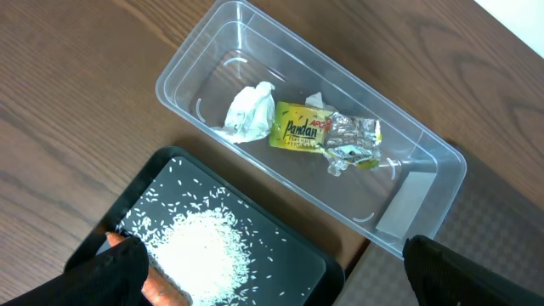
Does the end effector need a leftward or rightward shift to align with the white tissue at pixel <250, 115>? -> The white tissue at pixel <250, 115>? left.
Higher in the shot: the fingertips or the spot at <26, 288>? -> In the shot, the fingertips appear higher than the spot at <26, 288>.
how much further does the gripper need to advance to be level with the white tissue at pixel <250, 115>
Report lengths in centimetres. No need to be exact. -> 24 centimeters forward.
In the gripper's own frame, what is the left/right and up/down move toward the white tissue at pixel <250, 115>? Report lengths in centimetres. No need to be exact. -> Move the gripper 3 centimeters left and 3 centimeters down.
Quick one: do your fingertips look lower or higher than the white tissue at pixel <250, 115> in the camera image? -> In the camera image, the fingertips appear lower than the white tissue at pixel <250, 115>.
